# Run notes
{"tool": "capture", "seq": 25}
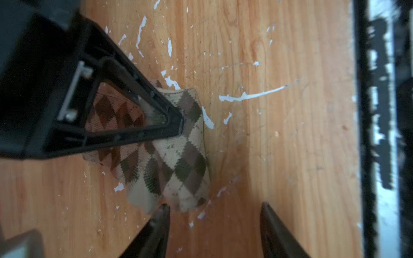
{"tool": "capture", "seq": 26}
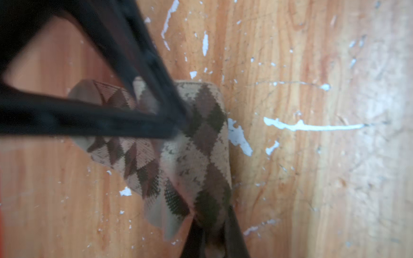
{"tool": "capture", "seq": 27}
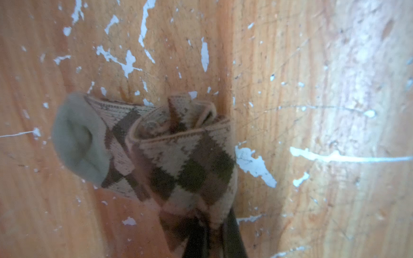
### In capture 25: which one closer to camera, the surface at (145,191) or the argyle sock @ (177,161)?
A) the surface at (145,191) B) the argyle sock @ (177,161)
B)

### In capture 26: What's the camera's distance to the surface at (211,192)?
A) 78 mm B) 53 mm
A)

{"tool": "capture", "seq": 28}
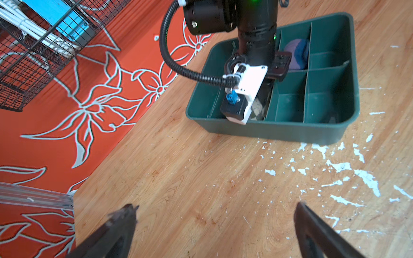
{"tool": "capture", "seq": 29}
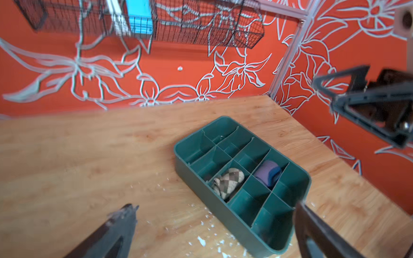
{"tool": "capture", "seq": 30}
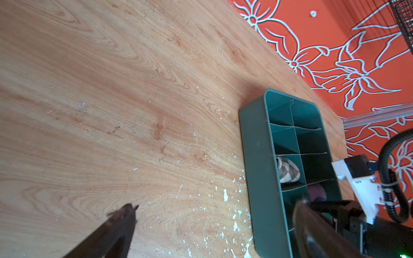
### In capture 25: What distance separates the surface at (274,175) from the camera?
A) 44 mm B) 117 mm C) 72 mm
B)

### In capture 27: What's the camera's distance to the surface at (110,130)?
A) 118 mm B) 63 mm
A)

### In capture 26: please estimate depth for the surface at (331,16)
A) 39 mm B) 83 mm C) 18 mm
B)

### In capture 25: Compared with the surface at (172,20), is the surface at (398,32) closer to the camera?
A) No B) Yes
B)

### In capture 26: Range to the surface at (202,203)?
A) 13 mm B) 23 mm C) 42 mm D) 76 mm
D)

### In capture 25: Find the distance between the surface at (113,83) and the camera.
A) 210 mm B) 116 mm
B)

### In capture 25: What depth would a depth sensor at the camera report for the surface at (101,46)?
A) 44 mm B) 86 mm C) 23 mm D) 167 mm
B)

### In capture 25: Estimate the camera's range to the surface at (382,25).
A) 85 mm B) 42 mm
A)

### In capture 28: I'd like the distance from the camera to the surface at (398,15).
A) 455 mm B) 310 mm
B)

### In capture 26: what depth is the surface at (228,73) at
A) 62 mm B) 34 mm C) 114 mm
C)

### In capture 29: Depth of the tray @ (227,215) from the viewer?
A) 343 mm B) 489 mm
A)

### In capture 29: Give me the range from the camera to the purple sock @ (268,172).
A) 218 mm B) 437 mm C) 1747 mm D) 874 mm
B)

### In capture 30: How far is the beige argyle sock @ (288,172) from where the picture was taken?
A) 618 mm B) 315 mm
B)

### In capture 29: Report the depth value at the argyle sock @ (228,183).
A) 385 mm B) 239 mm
A)

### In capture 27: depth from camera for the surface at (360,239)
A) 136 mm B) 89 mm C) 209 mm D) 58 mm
B)

